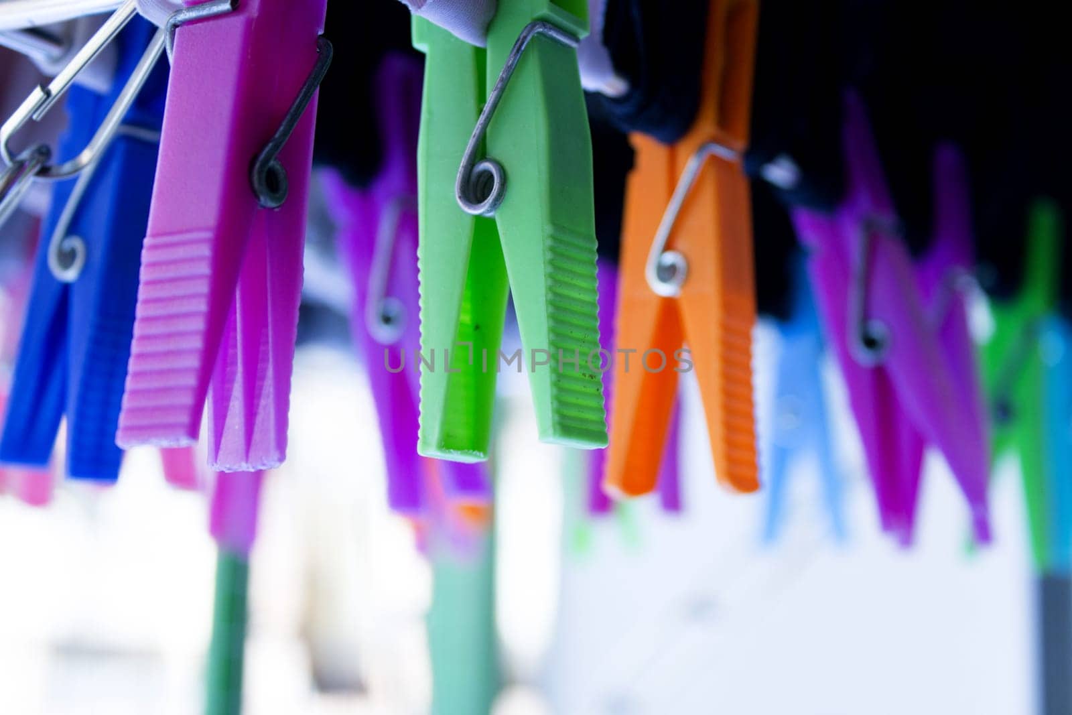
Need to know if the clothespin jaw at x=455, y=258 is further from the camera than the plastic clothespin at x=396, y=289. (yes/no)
no
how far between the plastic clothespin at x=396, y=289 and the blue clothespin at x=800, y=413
3.7 inches
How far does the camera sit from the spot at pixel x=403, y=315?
10.2 inches
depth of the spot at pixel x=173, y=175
7.4 inches
